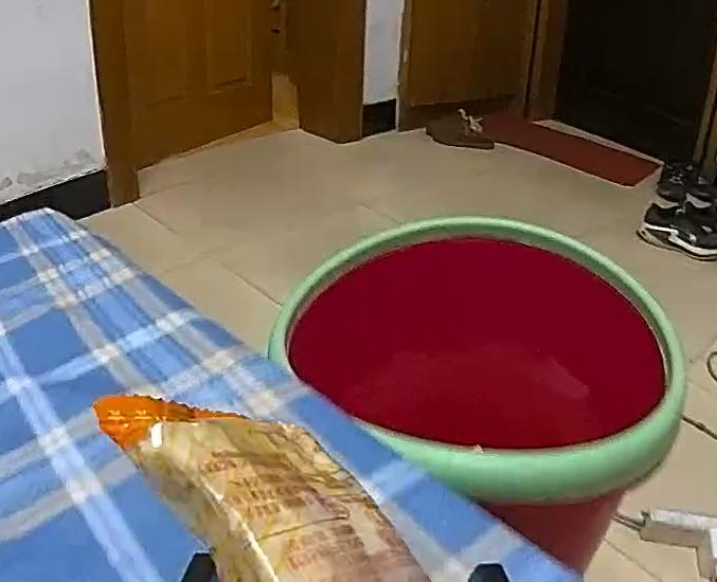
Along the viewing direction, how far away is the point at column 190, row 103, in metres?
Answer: 2.17
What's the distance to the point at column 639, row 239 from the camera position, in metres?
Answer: 1.74
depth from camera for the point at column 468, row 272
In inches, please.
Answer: 18
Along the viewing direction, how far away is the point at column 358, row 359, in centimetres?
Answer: 45
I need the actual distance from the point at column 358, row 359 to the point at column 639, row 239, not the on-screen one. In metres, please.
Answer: 1.53
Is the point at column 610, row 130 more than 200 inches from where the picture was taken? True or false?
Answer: false
